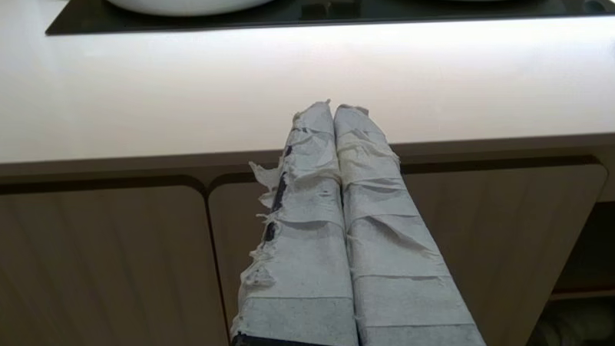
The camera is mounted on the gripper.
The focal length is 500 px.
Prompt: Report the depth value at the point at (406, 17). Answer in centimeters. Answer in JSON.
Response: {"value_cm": 71.9}

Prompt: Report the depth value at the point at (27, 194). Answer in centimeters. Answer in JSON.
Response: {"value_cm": 47.2}

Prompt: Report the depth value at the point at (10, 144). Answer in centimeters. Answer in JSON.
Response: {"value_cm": 47.8}

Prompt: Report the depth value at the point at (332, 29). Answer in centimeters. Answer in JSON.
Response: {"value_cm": 68.6}

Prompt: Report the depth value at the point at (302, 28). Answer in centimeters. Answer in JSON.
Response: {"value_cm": 68.6}

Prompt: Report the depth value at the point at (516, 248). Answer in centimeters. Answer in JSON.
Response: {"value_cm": 58.9}

